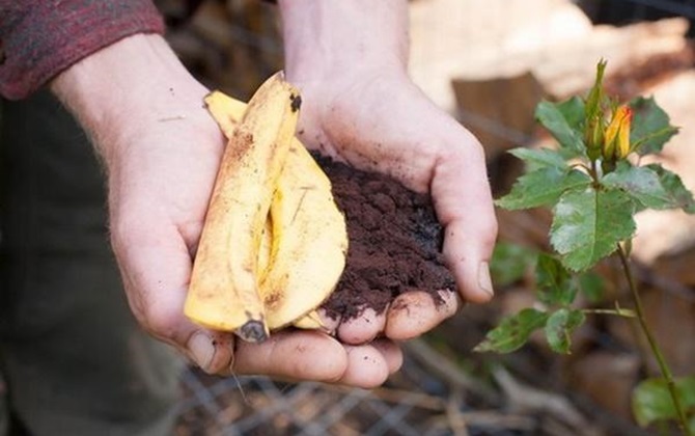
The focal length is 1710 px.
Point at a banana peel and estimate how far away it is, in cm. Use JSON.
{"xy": [242, 215], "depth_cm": 87.8}
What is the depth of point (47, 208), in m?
1.297
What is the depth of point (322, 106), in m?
1.009
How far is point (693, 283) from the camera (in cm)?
128.2
